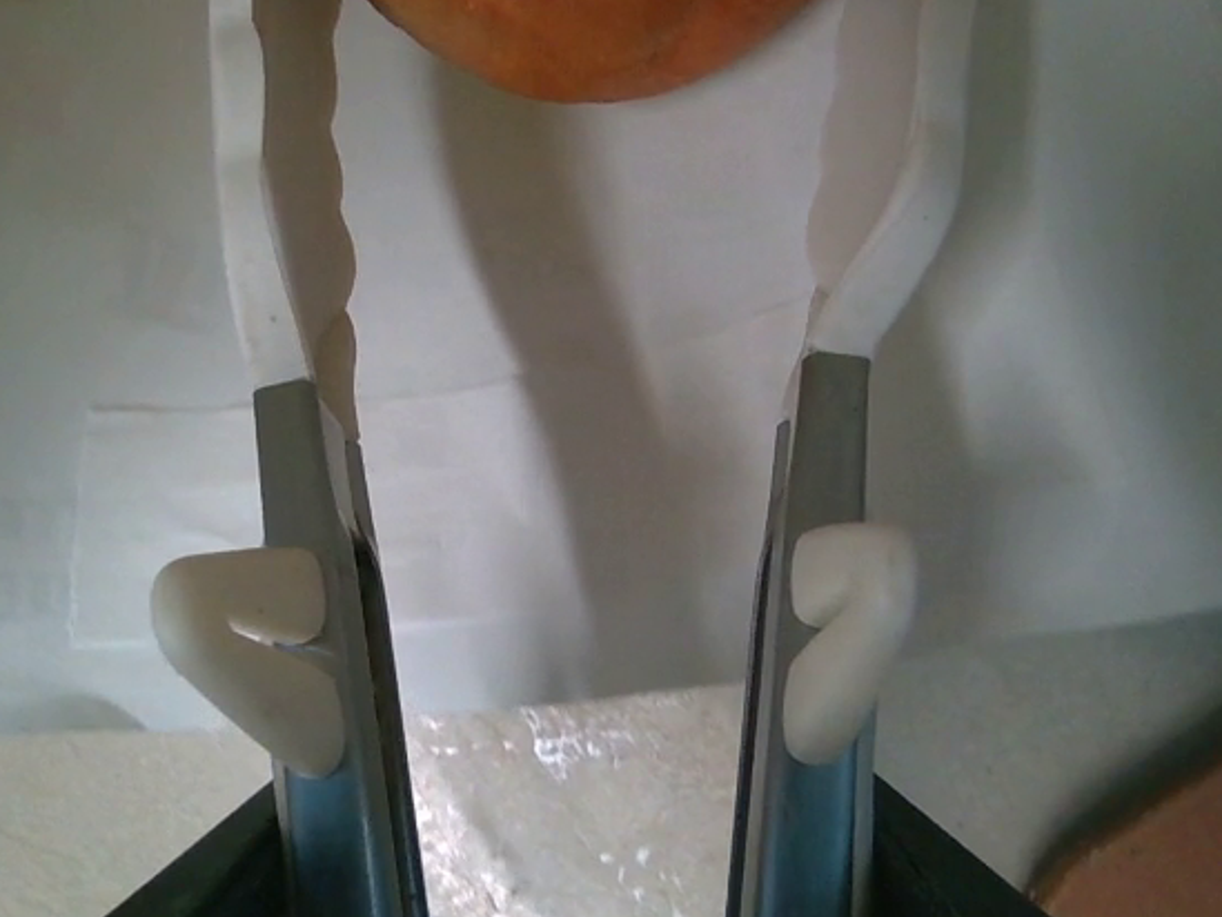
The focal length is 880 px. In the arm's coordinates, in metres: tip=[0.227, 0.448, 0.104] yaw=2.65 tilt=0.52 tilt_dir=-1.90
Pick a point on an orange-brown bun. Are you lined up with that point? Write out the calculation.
Orange-brown bun: pixel (593, 32)
Going straight down, the gripper lands at: (614, 668)
Error right in the image ≈ -0.001 m
Error up in the image ≈ 0.118 m
Image right, in the arm's axes = (cos(yaw), sin(yaw)) = (cos(2.65), sin(2.65)) = (-0.882, 0.472)
Image up, in the arm's axes = (-sin(yaw), cos(yaw)) = (-0.472, -0.882)
Move = error right × image right + error up × image up = -0.001 × (-0.882, 0.472) + 0.118 × (-0.472, -0.882) = (-0.055, -0.105) m
New position = tip + move = (0.227, 0.448) + (-0.055, -0.105) = (0.172, 0.343) m
Length of the move = √((-0.055)² + (-0.105)²) = 0.119 m
Lined up (within 0.02 m)? 0.119 ≥ 0.02, so no
